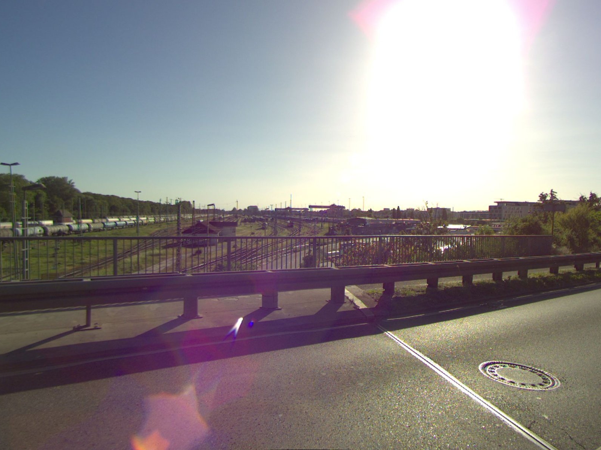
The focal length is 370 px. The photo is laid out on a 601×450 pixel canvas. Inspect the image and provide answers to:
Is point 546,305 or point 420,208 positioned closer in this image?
point 546,305

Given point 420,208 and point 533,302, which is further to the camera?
point 420,208

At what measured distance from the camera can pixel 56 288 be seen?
4563 millimetres

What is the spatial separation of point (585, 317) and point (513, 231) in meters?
10.3

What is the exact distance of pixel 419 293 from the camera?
7414mm

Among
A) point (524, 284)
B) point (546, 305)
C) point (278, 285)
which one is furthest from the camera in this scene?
point (524, 284)

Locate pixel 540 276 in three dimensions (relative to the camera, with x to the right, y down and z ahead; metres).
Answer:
(6.66, 1.36, 10.05)

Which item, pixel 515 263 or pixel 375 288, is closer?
pixel 375 288

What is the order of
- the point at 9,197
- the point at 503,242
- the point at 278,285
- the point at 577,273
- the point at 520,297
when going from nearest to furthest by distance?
the point at 278,285, the point at 520,297, the point at 577,273, the point at 503,242, the point at 9,197

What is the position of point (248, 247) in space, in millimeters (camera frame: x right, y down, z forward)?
(-1238, 515, 8886)

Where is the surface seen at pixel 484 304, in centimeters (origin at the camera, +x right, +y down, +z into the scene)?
(371, 153, 733)

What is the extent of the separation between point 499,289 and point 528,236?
978 centimetres

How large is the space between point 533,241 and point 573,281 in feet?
22.7

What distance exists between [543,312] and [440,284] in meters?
1.97

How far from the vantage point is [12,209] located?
25.7 m

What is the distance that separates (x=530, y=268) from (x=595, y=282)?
1.91 meters

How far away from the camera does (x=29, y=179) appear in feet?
48.9

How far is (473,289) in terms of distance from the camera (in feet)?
26.5

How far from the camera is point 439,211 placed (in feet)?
67.6

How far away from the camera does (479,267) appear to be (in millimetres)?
8801

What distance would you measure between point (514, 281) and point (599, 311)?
2511 millimetres

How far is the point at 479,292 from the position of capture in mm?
8088

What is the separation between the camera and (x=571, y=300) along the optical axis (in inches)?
307
